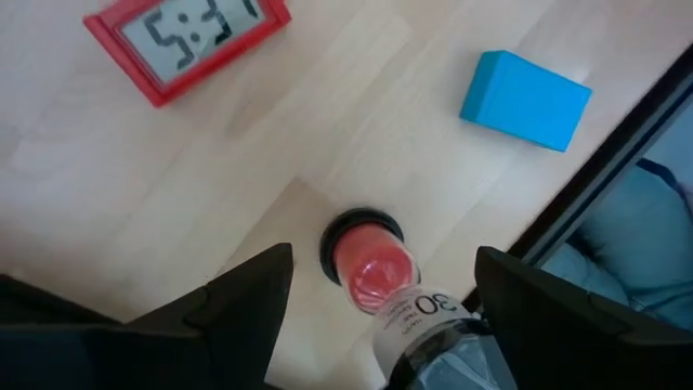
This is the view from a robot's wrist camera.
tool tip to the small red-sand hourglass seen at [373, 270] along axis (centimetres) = 3.9
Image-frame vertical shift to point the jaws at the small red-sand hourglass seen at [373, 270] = down
